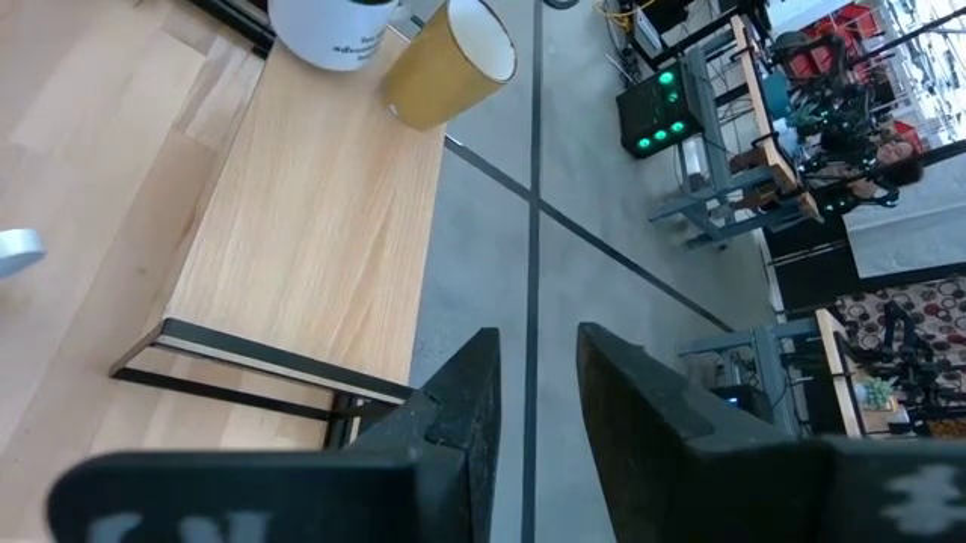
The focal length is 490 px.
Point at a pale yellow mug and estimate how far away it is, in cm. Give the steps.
Position in the image: (452, 61)
Opposite edges: (417, 33), (480, 102)
Size in the image = √((480 - 417)² + (102 - 33)²) = 93 px
Physical size ≈ 8.8 cm
Depth = focal length × physical size / size in the image = 490 × 8.8 / 93 = 46.4 cm
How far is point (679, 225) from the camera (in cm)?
364.6
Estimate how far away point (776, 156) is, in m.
2.784
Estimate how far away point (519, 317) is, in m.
2.098
